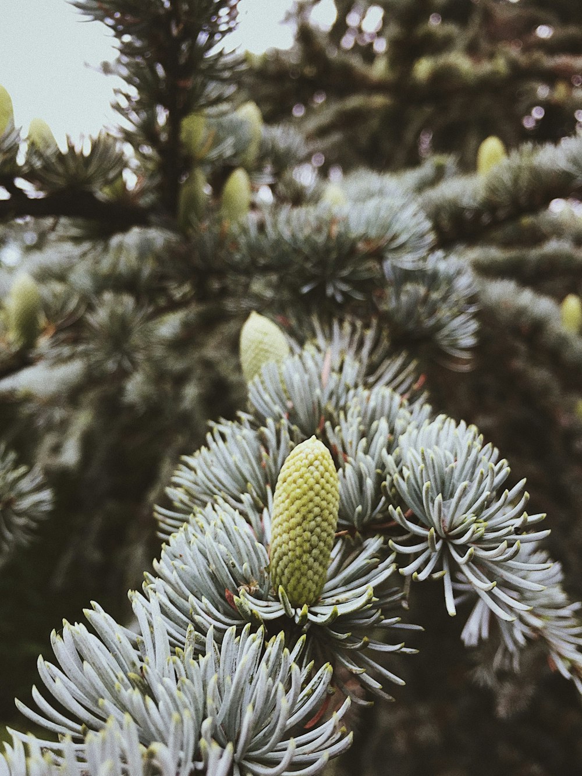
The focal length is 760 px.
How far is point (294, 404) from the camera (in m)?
0.22
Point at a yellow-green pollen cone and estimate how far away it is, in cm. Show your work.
Pixel: (304, 521)
Edges: (297, 607), (313, 436)
Size in the image = √((313 - 297)² + (607 - 436)²) = 172 px
Real size ≈ 3.7 cm
Distance from the camera = focal length · real size / size in the image = 760 · 3.7 / 172 = 16.3 cm
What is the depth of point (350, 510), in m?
0.19
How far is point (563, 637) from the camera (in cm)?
20.0
